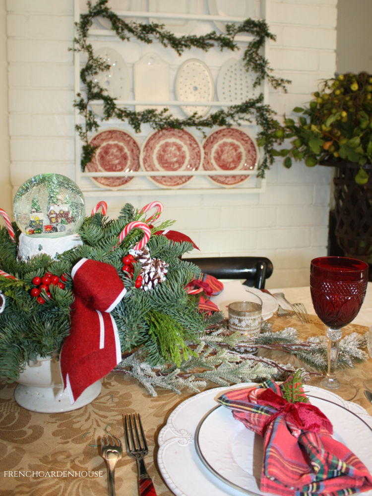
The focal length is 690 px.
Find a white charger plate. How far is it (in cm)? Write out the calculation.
Position in the image: (245, 296)
Endpoints: (212, 296), (278, 304)
Apparent size = √((278 − 212)² + (304 − 296)²) = 66 px
Real size ≈ 13.8 cm
Depth = focal length × real size ÷ apparent size = 690 × 13.8 ÷ 66 = 144.3 cm
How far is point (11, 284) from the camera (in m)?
0.949
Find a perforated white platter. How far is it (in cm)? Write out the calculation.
Position in the image: (112, 77)
Endpoints: (102, 116), (113, 48)
Apparent size = √((113 − 102)² + (116 − 48)²) = 69 px
Real size ≈ 24.2 cm
Depth = focal length × real size ÷ apparent size = 690 × 24.2 ÷ 69 = 242.0 cm
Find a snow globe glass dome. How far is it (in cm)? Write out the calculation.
Position in the image: (48, 214)
Endpoints: (40, 252), (56, 174)
Apparent size = √((56 − 40)² + (252 − 174)²) = 80 px
Real size ≈ 11.9 cm
Depth = focal length × real size ÷ apparent size = 690 × 11.9 ÷ 80 = 102.6 cm
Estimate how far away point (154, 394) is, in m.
1.048
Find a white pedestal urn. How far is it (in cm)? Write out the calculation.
Position in the image: (49, 389)
Endpoints: (18, 382), (93, 399)
Apparent size = √((93 − 18)² + (399 − 382)²) = 77 px
Real size ≈ 11.3 cm
Depth = focal length × real size ÷ apparent size = 690 × 11.3 ÷ 77 = 101.3 cm
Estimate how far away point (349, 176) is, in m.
2.293
